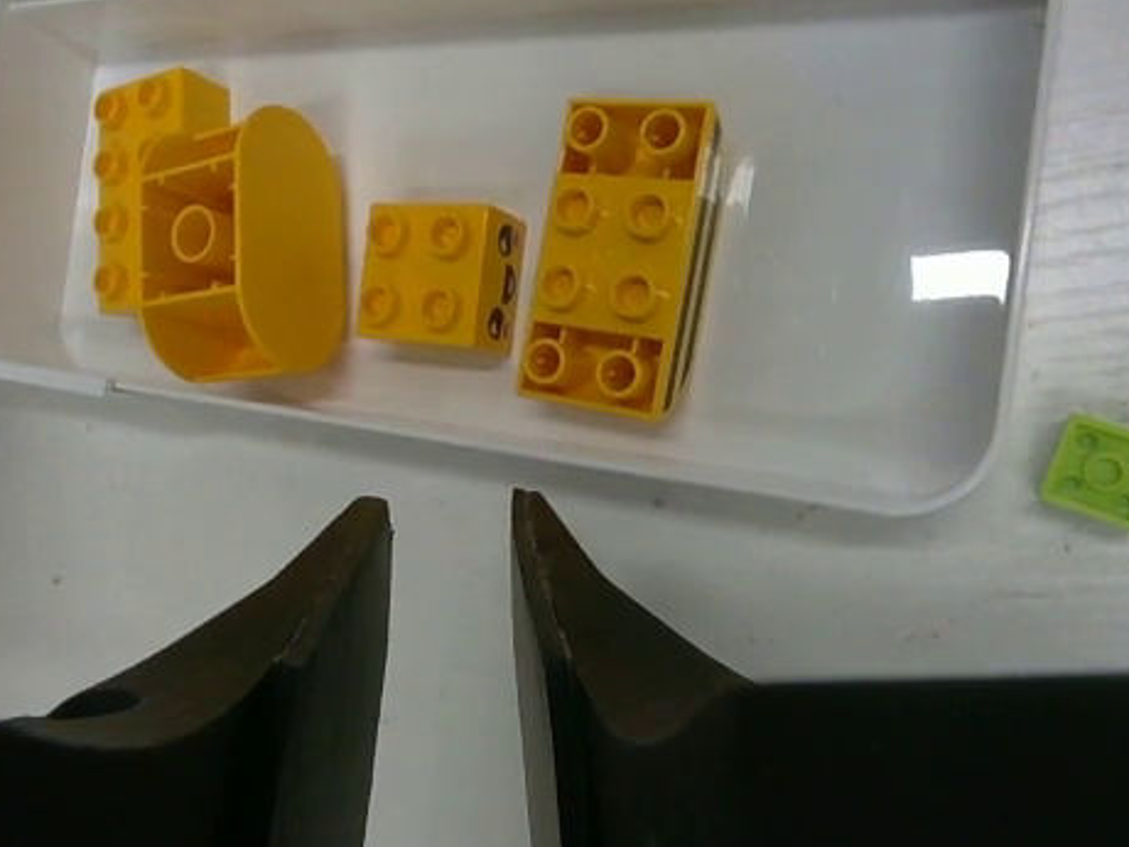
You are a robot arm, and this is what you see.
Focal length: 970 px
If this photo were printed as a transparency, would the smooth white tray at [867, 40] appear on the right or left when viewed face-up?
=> Right
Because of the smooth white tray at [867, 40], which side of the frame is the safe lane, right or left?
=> Left
